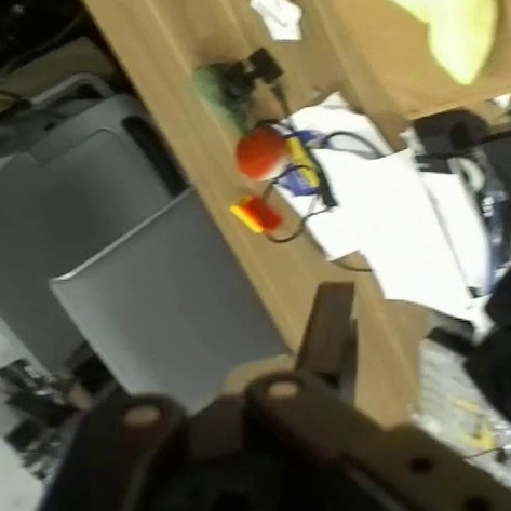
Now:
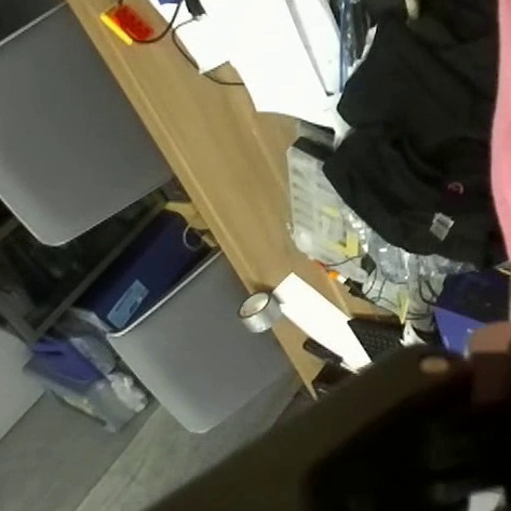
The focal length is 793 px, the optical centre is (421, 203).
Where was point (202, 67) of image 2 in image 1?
[330, 255]
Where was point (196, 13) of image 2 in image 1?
[328, 205]
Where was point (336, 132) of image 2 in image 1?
[477, 327]
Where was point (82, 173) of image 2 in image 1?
[201, 353]
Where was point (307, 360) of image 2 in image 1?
out of view
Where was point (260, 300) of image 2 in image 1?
hidden
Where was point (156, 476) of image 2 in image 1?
out of view
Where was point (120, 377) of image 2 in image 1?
out of view
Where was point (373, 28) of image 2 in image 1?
out of view
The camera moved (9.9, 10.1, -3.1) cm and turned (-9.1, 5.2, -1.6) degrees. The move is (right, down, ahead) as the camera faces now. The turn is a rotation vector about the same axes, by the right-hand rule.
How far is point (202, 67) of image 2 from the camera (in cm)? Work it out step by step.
In image 1: (330, 255)
Lens distortion: small
Corrected for the turn = (330, 255) rotated by (9.1, -5.2, 1.6) degrees = (256, 125)
Shift in y = 125 - 67 = 58 px
Pixels from centre = 125 - 203 = -78 px
Depth = (focal length · move down - pixels from centre · move ahead) / shift = (793 · 10.1 - (-78) · (-3.1)) / 58 = (8009.3 - 241.8) / 58 = 7767.5 / 58 = 133.9 cm
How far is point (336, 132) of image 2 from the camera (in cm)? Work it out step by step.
In image 1: (477, 327)
Lens distortion: small
Corrected for the turn = (477, 327) rotated by (9.1, -5.2, 1.6) degrees = (403, 200)
Shift in y = 200 - 132 = 68 px
Pixels from centre = 200 - 203 = -3 px
Depth = (focal length · move down - pixels from centre · move ahead) / shift = (793 · 10.1 - (-3) · (-3.1)) / 68 = (8009.3 - 9.3) / 68 = 8000 / 68 = 117.6 cm
